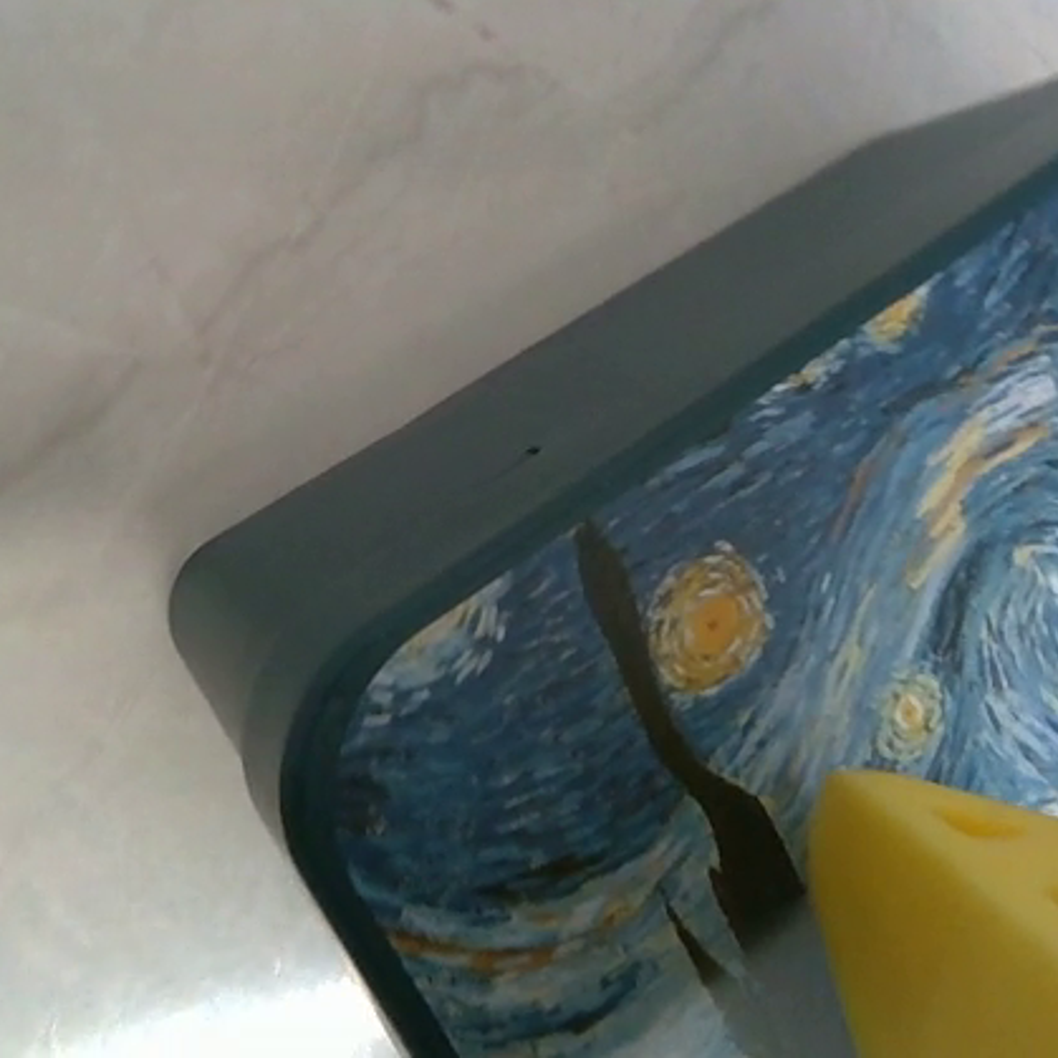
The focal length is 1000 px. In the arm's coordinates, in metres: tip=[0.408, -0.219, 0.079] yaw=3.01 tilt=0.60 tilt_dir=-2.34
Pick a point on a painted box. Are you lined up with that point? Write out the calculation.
Painted box: pixel (806, 531)
Spot straight below the gripper: (395, 830)
Gap right in the image ≈ 0.035 m
Gap up in the image ≈ 0.028 m
Image right, in the arm's axes = (cos(yaw), sin(yaw)) = (cos(3.01), sin(3.01)) = (-0.991, 0.131)
Image up, in the arm's axes = (-sin(yaw), cos(yaw)) = (-0.131, -0.991)
Move = gap right · image right + gap up · image up = 0.035 · (-0.991, 0.131) + 0.028 · (-0.131, -0.991) = (-0.038, -0.023) m
New position = tip + move = (0.408, -0.219) + (-0.038, -0.023) = (0.370, -0.242) m
Distance to move = √((-0.038)² + (-0.023)²) = 0.044 m
Lined up (within 0.02 m)? 0.044 ≥ 0.02, so no
